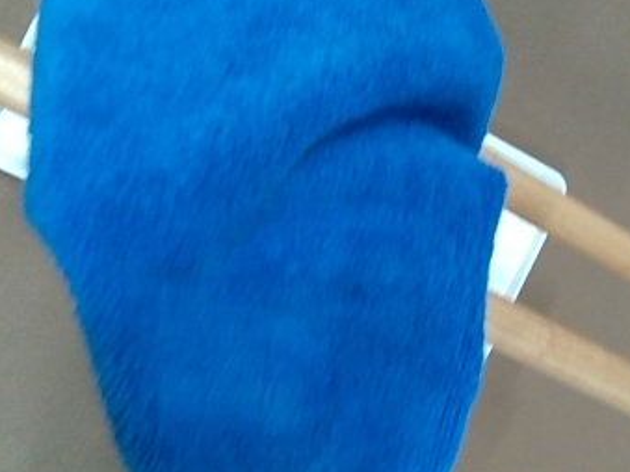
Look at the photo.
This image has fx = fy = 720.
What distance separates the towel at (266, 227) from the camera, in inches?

5.3 inches.

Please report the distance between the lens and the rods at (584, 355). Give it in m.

0.211 metres.

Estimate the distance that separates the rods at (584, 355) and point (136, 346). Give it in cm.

14.3 centimetres.

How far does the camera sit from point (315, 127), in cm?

14.0 centimetres.

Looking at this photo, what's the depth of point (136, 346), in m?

0.122 metres.

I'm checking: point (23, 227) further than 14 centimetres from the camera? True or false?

True.

